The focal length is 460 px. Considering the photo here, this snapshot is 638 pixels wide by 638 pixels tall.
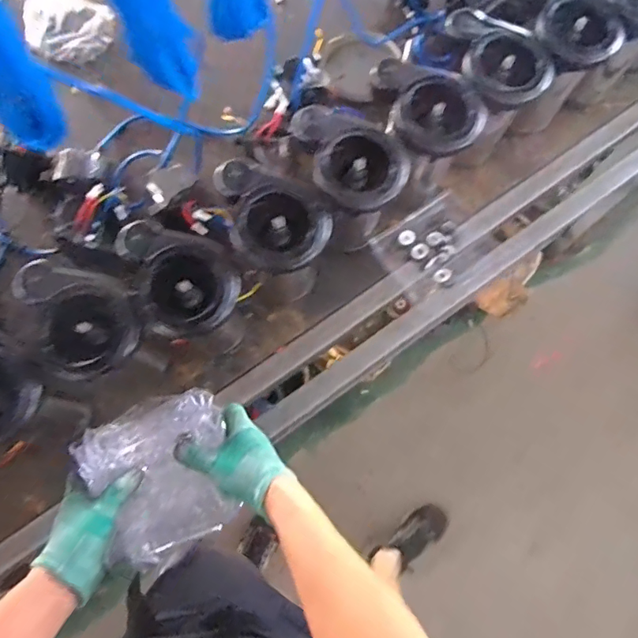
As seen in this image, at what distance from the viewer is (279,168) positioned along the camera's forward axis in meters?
0.733

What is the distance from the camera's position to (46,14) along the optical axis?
2.780 ft

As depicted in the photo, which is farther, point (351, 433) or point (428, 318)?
point (351, 433)

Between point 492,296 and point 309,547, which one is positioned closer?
point 309,547

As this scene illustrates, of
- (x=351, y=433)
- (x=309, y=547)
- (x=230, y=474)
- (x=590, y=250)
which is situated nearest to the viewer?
(x=309, y=547)

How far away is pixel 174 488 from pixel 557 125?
2.835 ft

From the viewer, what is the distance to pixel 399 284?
2.422 feet

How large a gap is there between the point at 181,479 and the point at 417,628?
12.54 inches

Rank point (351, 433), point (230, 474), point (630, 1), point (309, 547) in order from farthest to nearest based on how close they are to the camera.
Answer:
point (351, 433)
point (630, 1)
point (230, 474)
point (309, 547)

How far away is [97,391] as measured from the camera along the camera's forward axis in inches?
26.35

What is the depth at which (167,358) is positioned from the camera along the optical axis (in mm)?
695

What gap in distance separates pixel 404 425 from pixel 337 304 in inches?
31.34

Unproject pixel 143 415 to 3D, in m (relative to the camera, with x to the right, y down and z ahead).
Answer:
(-0.223, 0.123, 0.583)

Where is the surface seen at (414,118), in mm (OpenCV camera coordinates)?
(129, -271, 618)

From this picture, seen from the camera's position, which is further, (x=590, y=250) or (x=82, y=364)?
(x=590, y=250)

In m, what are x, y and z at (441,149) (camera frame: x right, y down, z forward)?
(0.166, -0.229, 0.620)

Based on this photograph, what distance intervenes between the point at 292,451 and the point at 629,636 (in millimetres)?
1501

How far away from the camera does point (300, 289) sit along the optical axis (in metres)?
0.709

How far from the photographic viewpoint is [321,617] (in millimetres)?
423

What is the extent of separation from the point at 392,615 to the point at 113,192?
0.691 meters

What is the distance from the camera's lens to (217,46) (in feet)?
2.169

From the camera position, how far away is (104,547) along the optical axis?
483 millimetres

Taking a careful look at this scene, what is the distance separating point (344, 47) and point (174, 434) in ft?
2.440
